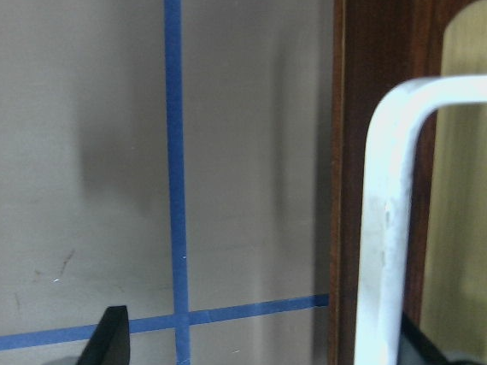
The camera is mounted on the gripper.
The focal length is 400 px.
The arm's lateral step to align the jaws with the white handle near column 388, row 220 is 4.7 cm to the right.
